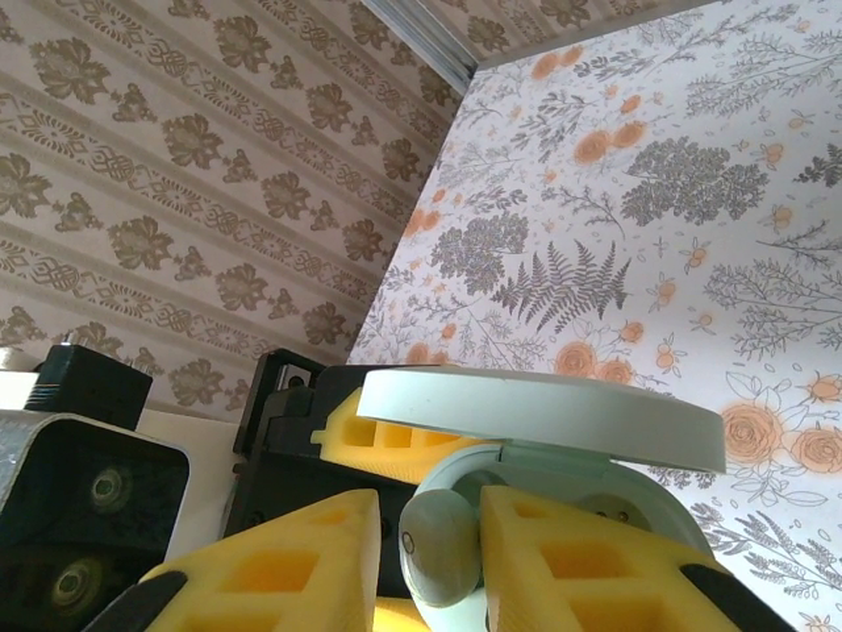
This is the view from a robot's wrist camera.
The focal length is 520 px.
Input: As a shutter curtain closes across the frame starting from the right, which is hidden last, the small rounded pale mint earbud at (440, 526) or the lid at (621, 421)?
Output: The small rounded pale mint earbud.
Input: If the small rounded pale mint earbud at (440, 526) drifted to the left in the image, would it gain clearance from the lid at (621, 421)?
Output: Yes.
